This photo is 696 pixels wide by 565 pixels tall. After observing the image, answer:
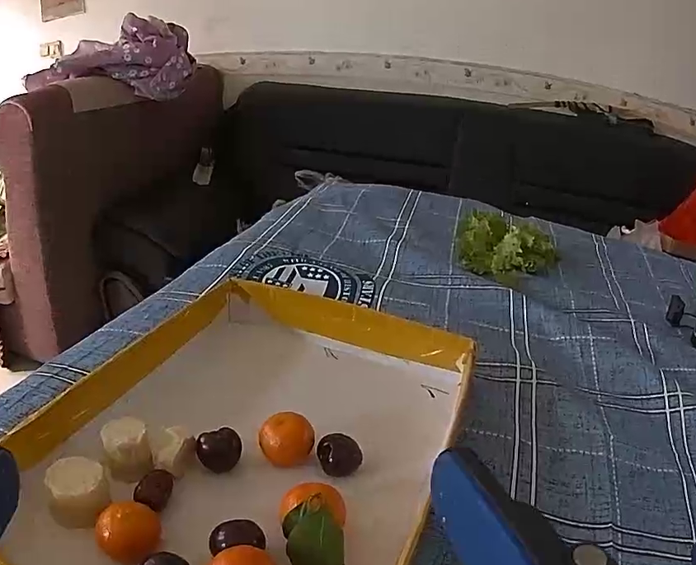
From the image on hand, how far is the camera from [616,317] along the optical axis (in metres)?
0.523

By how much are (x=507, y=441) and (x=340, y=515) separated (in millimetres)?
158

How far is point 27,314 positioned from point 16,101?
27.21 inches

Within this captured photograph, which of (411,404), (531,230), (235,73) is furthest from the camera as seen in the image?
(235,73)

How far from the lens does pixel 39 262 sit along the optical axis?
1.261m

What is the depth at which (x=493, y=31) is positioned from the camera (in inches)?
63.34

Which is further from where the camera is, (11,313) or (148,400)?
(11,313)

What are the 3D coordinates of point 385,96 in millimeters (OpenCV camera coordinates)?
(151, -636, 1678)

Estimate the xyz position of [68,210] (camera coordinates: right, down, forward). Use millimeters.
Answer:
(-785, -216, 1281)

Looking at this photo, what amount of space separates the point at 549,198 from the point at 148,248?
1.238 m

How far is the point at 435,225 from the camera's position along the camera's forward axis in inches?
29.13

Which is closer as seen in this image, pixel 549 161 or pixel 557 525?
pixel 557 525

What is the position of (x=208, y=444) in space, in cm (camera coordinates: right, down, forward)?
(-8.3, 10.0, 29.1)

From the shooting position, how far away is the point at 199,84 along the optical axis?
1705 millimetres

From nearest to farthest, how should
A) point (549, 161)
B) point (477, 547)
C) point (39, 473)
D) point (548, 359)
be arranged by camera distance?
point (477, 547) → point (39, 473) → point (548, 359) → point (549, 161)

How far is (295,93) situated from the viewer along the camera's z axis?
1721 mm

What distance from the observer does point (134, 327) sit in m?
0.427

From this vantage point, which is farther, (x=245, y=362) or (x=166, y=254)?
(x=166, y=254)

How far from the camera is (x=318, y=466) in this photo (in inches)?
12.36

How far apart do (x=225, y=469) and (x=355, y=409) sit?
113mm

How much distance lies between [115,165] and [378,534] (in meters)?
1.421

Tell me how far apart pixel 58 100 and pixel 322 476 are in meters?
1.289

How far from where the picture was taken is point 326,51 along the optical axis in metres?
1.802
